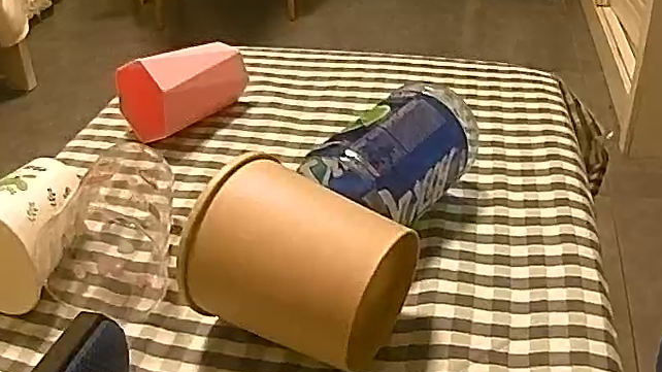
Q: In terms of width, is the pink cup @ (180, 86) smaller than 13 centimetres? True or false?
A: True
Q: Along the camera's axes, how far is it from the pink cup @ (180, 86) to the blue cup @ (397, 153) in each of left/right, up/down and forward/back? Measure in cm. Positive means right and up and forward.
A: +15.7, -4.6, -10.0
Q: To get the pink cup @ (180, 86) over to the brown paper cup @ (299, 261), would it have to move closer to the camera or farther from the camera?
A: closer
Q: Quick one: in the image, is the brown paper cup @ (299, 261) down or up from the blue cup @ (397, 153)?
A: down
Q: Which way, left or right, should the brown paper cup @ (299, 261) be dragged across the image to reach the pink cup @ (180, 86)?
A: left
